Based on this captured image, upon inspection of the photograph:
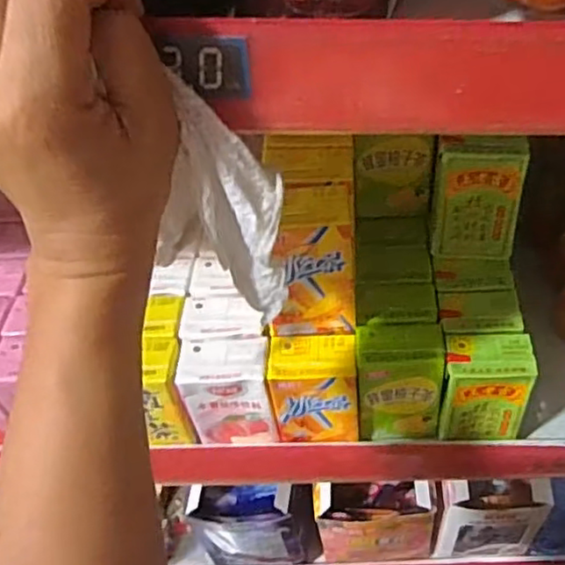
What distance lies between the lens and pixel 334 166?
432 millimetres

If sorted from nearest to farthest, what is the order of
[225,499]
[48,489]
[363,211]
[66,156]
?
[66,156] → [48,489] → [363,211] → [225,499]

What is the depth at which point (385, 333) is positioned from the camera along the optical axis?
1.524ft

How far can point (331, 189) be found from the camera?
0.430 metres

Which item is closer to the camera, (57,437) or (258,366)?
(57,437)

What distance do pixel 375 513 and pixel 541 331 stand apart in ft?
0.879

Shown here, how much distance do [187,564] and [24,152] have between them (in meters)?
0.663

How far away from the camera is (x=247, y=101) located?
0.261 meters

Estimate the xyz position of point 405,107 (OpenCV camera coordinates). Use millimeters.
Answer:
(50, -69, 251)

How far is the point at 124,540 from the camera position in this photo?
0.876 ft

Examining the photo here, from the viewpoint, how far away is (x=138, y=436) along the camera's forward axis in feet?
0.931

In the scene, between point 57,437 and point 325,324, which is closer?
point 57,437

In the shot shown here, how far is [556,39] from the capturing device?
0.232m

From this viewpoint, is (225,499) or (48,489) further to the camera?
(225,499)

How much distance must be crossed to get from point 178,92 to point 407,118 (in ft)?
0.289

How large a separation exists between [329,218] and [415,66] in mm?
175

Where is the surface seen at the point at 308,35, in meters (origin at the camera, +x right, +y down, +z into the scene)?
(0.012, -0.091, 0.244)

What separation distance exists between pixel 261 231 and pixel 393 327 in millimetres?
232

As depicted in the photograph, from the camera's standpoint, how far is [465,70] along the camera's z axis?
240mm

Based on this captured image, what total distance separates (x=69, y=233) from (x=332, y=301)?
232 millimetres

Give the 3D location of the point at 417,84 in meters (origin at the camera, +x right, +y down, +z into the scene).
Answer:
(0.054, -0.076, 0.246)

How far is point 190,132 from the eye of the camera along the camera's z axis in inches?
10.12

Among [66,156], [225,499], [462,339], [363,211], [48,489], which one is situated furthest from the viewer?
[225,499]
